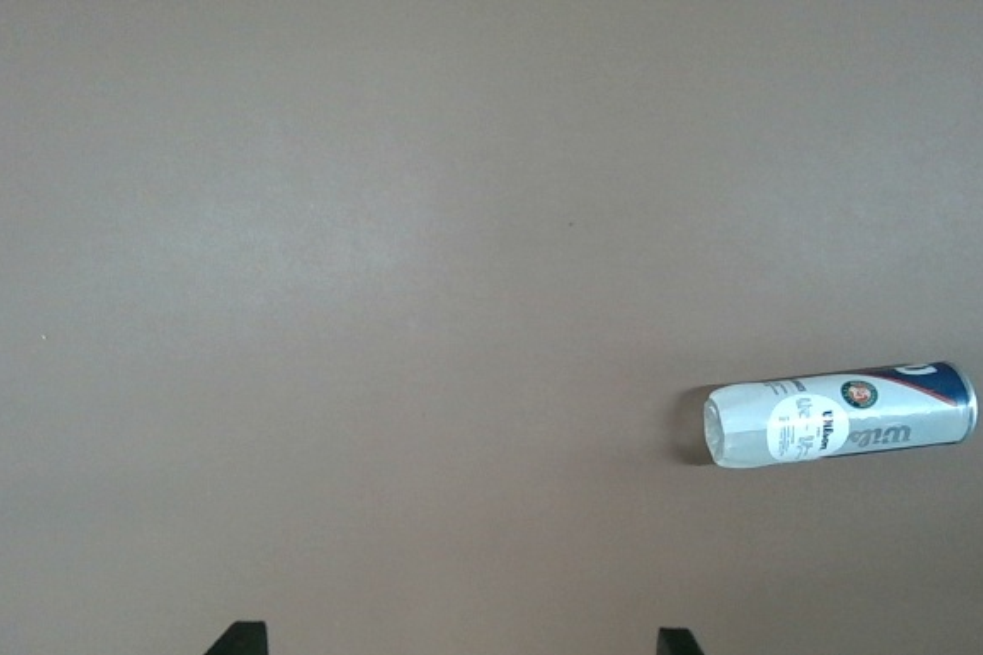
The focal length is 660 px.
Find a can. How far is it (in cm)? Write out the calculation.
Location: (895, 407)
Edges: (704, 430), (974, 399)
Size in pixels = √((974 − 704)² + (430 − 399)²) = 272 px
Real size ≈ 22.4 cm
Depth = focal length × real size ÷ size in pixels = 660 × 22.4 ÷ 272 = 54.4 cm
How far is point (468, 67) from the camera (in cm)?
57.6
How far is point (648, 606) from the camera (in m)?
0.665
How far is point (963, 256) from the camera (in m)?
0.599
